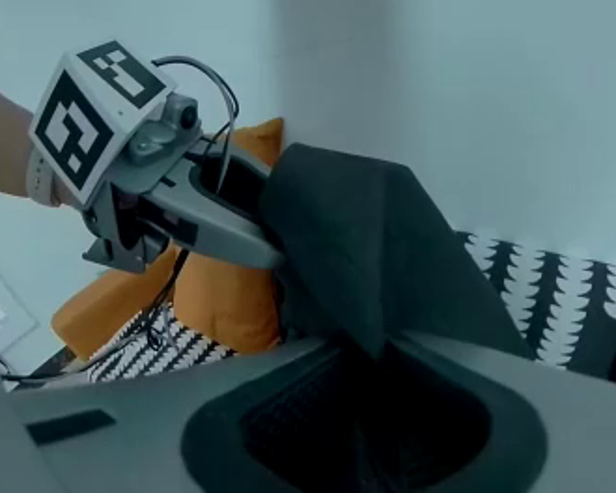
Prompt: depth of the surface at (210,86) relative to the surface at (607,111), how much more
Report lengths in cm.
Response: around 46.2 centimeters

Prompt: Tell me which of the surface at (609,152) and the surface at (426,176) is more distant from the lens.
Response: the surface at (426,176)

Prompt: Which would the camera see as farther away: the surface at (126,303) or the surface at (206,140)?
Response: the surface at (126,303)

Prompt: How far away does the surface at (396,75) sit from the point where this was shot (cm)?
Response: around 31.2 centimeters

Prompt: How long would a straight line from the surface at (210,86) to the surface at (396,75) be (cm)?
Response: around 50.2 centimeters

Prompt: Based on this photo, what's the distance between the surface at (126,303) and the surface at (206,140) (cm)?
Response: around 79.1 centimeters

